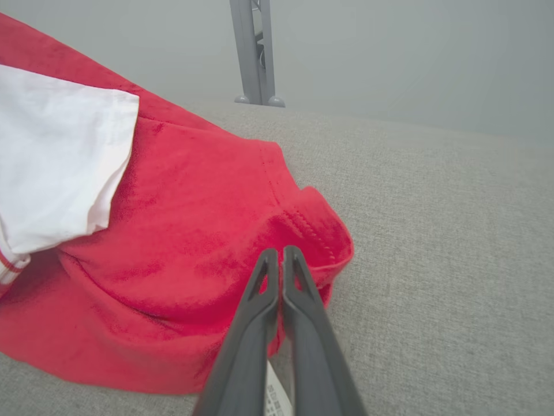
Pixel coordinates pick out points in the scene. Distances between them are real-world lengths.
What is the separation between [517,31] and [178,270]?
0.557m

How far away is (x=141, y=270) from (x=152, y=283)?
11 mm

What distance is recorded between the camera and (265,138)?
279 mm

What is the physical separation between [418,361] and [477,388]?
1.06 inches

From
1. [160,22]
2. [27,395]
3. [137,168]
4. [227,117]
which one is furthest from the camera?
[160,22]

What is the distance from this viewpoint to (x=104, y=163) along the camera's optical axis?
0.185m

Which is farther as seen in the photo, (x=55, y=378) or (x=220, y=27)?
(x=220, y=27)

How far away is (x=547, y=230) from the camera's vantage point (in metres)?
0.184

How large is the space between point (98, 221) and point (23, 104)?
96 millimetres

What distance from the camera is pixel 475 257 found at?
0.170m

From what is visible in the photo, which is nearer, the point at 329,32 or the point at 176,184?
the point at 176,184

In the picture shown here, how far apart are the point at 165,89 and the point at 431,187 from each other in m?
0.678

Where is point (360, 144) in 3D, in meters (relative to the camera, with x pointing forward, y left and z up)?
(0.268, -0.076, 0.058)

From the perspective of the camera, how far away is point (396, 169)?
23.5cm

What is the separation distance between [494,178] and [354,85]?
0.388m

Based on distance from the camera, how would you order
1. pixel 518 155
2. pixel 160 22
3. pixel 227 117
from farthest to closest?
pixel 160 22, pixel 227 117, pixel 518 155

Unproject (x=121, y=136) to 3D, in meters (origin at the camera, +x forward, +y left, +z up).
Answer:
(0.198, 0.106, 0.049)

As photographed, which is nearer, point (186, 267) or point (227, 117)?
point (186, 267)

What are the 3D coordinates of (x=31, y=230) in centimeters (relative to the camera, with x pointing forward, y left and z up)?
(15.2, 13.4, -1.2)

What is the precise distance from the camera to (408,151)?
0.255 metres

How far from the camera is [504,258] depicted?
16.9 centimetres

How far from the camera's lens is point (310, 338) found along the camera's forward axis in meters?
0.063

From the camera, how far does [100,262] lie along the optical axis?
0.159m
